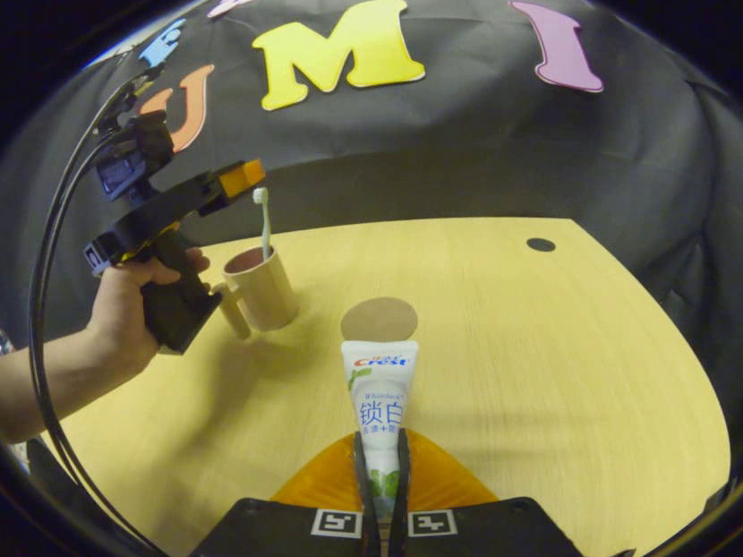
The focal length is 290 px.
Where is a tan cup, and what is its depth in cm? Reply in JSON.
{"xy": [260, 289], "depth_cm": 30.3}
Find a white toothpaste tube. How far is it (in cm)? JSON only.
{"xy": [380, 392], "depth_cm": 15.0}
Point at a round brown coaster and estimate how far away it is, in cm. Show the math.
Position in the image: (379, 320)
Opposite edges: (341, 319), (417, 319)
Apparent size = 417 − 341 = 76 px
True size ≈ 9.2 cm
Depth = focal length × true size ÷ apparent size = 290 × 9.2 ÷ 76 = 35.1 cm
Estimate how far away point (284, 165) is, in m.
0.49
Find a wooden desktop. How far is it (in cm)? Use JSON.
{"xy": [530, 356], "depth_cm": 26.7}
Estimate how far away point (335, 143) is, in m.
0.46
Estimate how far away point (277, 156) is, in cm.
48.2
